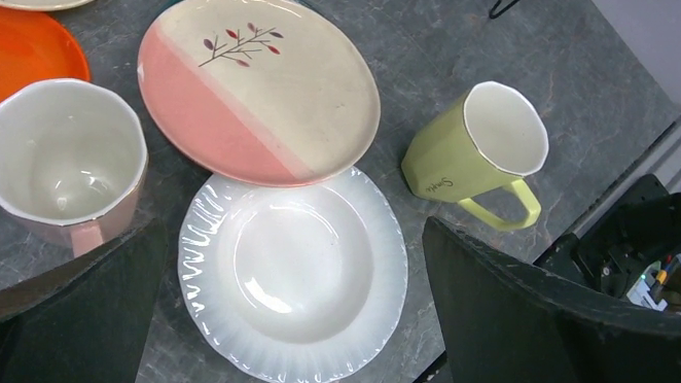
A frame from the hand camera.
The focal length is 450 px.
In which lateral direction, left or right, does the white mug @ (x=61, y=147) sit relative to the gripper?
Pretty sure it's left.

How far in front of the end effector tip, along its axis, is the white mug @ (x=61, y=147) in inches?
4.6 inches more.

I need the approach-axis distance from the fingertips to the white plate @ (x=294, y=258). (Unit: inches)
3.7 inches along the approach axis.

